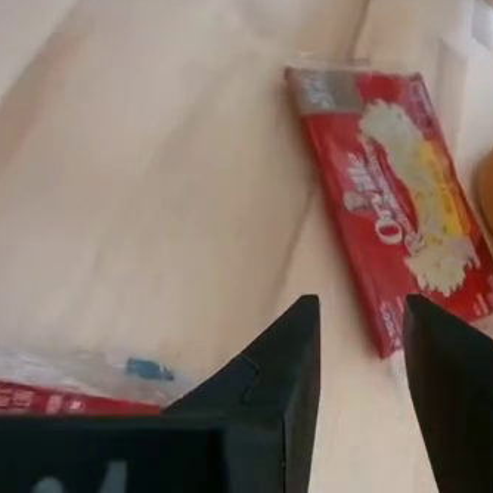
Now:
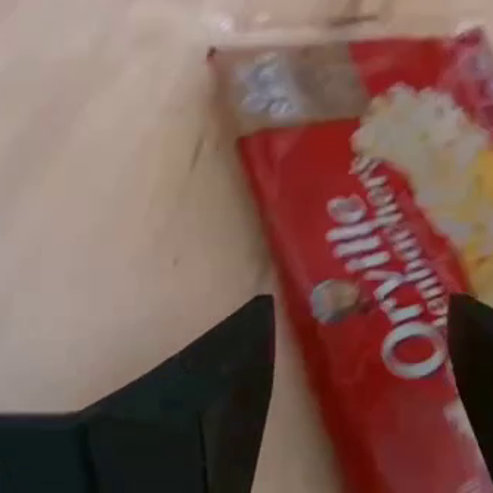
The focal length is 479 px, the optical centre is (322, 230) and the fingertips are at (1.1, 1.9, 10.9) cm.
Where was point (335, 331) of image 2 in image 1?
[353, 215]
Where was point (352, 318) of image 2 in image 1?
[361, 210]
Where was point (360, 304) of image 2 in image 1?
[364, 205]
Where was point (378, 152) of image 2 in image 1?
[369, 133]
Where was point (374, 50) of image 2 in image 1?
[366, 79]
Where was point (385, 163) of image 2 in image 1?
[373, 139]
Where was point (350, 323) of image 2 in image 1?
[360, 213]
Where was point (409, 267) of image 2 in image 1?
[384, 192]
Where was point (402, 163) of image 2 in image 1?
[380, 140]
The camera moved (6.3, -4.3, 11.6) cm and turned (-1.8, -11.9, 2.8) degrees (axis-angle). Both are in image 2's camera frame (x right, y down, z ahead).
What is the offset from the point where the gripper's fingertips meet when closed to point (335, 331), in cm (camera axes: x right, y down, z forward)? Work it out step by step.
Same point in image 1: (353, 215)
Lens distortion: small
With the camera's turn undone = (353, 215) rotated by (1.8, 11.9, -2.8) degrees = (455, 195)
Parallax in y = 195 - 331 = -136 px
Pixels from centre = 195 - 230 = -35 px
Depth = (focal length × move down - pixels from centre × move ahead) / parallax = (479 × (-4.3) - (-35) × 11.6) / (-136) = (-2059.7 - (-406)) / (-136) = -1653.7 / (-136) = 12.2 cm
Right of the camera = (x - centre x) × depth / focal length = (335 - 322) × 12.2 / 479 = 0.3 cm
Down from the camera = (y - centre y) × depth / focal length = (331 - 230) × 12.2 / 479 = 2.6 cm
From the fingertips = (right, down, depth) - fingertips = (0.3, 2.6, 12.2) - (1.1, 1.9, 10.9) = (-0.8, 0.7, 1.3) cm
Between the fingers? maybe
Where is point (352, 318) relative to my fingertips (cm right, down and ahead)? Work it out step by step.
Same point in image 1: (361, 210)
Lens distortion: small
With the camera's turn undone = (361, 210) rotated by (1.8, 11.9, -2.8) degrees = (463, 189)
Parallax in y = 189 - 318 = -129 px
Pixels from centre = 189 - 230 = -41 px
Depth = (focal length × move down - pixels from centre × move ahead) / parallax = (479 × (-4.3) - (-41) × 11.6) / (-129) = (-2059.7 - (-475.6)) / (-129) = -1584.1 / (-129) = 12.3 cm
Right of the camera = (x - centre x) × depth / focal length = (352 - 322) × 12.3 / 479 = 0.8 cm
Down from the camera = (y - centre y) × depth / focal length = (318 - 230) × 12.3 / 479 = 2.3 cm
From the fingertips = (right, down, depth) - fingertips = (0.8, 2.3, 12.3) - (1.1, 1.9, 10.9) = (-0.3, 0.4, 1.4) cm
Between the fingers? maybe
